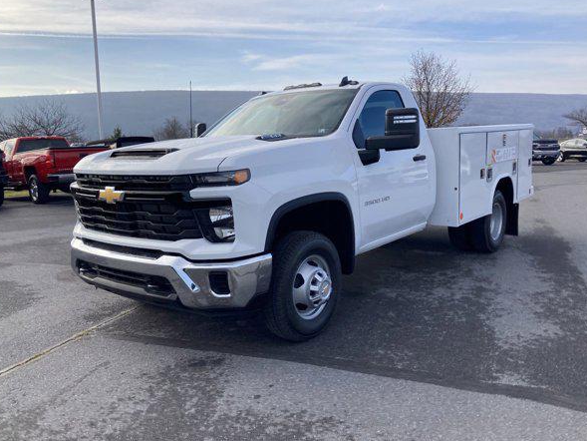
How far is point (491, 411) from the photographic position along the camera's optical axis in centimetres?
324

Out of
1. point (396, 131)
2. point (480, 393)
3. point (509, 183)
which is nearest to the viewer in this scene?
point (480, 393)

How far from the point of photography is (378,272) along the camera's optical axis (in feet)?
21.2

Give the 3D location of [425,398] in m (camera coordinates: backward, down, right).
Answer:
(-3.41, 1.06, 0.78)

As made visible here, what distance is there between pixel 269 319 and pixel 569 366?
2.05 metres

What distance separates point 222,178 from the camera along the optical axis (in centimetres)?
368

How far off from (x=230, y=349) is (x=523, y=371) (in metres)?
2.04

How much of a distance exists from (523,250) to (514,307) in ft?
9.04

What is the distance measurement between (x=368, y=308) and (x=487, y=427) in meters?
2.13

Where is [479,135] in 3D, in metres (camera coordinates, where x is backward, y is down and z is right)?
(-6.40, -0.95, 2.09)

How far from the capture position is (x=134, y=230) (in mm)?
4042

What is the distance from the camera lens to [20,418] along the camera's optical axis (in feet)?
10.7

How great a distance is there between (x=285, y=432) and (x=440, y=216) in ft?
12.1

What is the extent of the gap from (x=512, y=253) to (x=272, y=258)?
15.1 ft

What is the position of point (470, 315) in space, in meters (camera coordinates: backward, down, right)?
(-4.92, 0.82, 1.53)

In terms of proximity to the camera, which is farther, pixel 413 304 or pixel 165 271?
pixel 413 304

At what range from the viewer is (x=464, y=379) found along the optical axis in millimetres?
3655

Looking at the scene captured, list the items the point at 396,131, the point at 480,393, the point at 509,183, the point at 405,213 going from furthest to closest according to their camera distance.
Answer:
the point at 509,183 > the point at 405,213 > the point at 396,131 > the point at 480,393

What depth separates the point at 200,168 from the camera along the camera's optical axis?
3.65 meters

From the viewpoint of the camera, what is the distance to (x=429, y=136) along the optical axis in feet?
20.0

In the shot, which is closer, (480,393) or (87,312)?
(480,393)

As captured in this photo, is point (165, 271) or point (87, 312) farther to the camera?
point (87, 312)

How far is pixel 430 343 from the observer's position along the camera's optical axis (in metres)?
4.28
